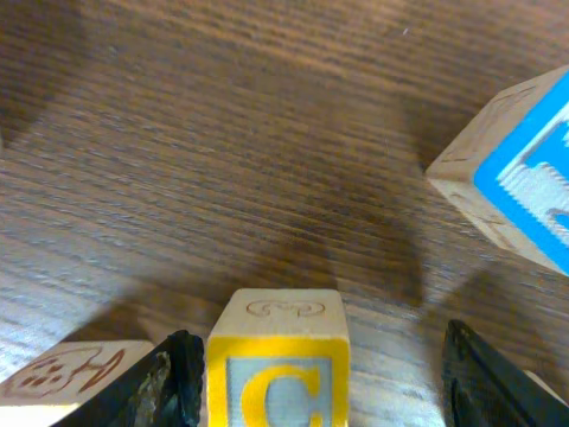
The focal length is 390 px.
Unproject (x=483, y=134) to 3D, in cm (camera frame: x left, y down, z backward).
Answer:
(-4.3, -1.7, -8.1)

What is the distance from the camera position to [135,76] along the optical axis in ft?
0.343

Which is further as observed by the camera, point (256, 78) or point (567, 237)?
point (256, 78)

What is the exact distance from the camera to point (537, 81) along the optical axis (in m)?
0.075

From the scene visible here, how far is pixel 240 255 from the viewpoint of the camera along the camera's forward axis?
0.356ft

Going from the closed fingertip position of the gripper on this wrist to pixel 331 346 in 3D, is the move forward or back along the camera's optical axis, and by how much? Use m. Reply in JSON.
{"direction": "back", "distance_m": 0.017}

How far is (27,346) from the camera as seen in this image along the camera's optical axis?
4.59 inches

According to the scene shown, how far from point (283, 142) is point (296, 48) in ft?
0.081

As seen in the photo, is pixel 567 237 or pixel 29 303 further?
pixel 29 303

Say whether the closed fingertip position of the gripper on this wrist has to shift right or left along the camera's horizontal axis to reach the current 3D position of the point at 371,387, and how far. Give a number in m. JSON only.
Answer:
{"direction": "right", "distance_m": 0.020}

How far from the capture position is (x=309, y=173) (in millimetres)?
104

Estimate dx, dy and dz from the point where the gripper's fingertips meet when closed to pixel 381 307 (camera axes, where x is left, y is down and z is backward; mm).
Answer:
(-22, -7, -12)

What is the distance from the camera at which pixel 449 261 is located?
0.341ft

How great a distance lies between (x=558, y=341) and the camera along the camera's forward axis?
10.4 cm

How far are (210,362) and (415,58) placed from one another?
0.088 m

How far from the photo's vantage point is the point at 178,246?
0.110 m

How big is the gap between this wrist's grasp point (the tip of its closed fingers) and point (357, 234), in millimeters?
33

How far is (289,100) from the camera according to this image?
0.102m

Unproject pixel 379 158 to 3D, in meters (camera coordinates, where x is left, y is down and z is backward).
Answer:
(-0.026, -0.015, -0.102)

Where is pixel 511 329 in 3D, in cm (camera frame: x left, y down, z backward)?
(-6.4, 3.3, -10.5)

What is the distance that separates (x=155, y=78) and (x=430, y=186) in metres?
0.079

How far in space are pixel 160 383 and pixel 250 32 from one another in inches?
3.35

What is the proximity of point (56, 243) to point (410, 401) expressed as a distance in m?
0.111

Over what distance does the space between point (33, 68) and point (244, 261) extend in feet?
0.251
